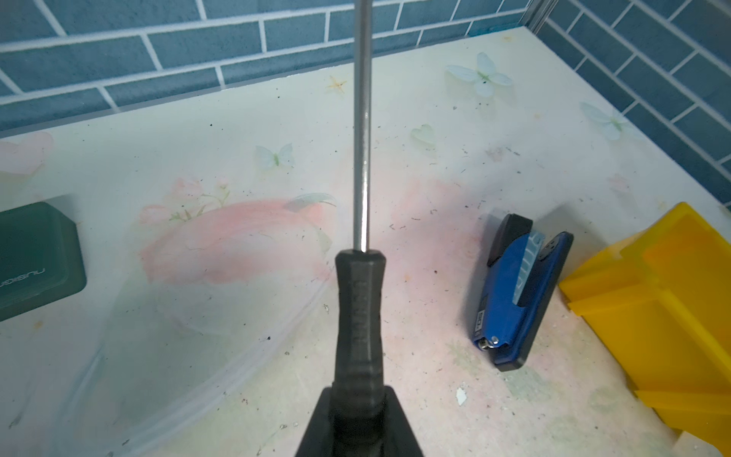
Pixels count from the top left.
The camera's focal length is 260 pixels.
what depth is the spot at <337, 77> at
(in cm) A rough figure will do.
The camera is 35 cm from the spot at <337, 77>.

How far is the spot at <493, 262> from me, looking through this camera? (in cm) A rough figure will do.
Somewhere near 27 cm.

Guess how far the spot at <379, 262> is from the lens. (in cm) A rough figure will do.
Approximately 8 cm.

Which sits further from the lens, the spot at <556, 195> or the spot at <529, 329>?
That's the spot at <556, 195>.

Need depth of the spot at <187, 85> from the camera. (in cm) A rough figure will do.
31 cm or so.

